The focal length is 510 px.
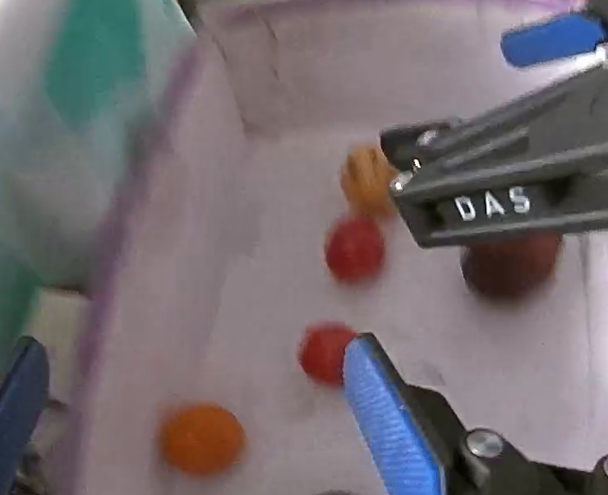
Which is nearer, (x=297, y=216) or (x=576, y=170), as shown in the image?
(x=576, y=170)

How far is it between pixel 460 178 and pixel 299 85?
0.233 m

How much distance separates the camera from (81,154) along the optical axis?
184mm

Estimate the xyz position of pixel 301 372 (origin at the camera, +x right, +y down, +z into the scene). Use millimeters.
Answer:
(0, 69, 276)

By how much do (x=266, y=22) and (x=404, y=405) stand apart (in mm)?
260

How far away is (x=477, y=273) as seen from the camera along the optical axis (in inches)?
11.04

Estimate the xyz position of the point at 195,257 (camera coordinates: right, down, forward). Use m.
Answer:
(-0.057, 0.006, 0.263)

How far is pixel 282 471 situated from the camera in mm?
251

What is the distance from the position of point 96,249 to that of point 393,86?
22.5cm

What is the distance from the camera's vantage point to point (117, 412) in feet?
0.627

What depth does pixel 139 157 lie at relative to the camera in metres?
0.220

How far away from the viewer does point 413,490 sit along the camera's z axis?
3.03 inches

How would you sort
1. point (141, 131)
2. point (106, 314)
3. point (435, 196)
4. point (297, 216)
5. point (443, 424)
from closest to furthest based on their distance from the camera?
point (443, 424) < point (435, 196) < point (106, 314) < point (141, 131) < point (297, 216)

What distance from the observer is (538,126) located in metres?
0.109

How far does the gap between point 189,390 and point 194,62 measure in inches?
6.95

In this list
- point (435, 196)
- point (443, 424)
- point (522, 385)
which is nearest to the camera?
point (443, 424)

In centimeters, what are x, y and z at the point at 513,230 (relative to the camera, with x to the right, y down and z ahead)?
(5.3, -0.3, 11.9)

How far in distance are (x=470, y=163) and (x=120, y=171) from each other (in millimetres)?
151

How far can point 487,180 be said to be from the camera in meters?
0.118

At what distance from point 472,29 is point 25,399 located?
0.301m

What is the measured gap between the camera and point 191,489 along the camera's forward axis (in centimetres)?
24.7

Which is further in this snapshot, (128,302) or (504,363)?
(504,363)

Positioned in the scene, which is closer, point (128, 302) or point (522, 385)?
point (128, 302)
